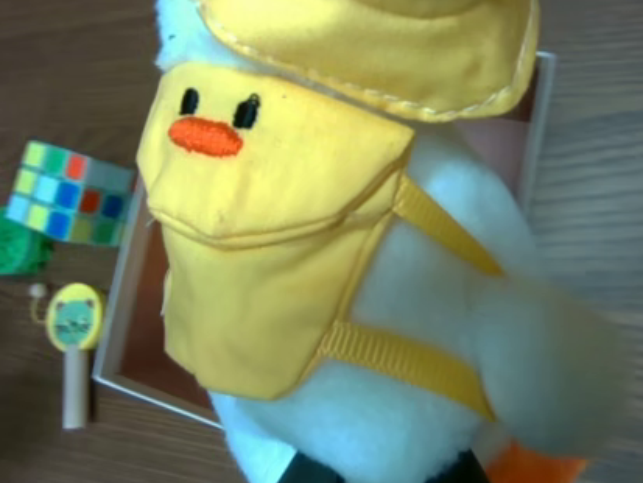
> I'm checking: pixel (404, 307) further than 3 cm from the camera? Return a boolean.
True
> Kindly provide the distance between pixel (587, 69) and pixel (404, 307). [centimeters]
26.8 cm
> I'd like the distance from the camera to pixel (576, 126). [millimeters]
274 mm
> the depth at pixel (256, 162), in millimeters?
75 mm
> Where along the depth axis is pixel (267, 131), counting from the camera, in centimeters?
7.5 cm
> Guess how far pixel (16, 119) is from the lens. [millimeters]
452 mm
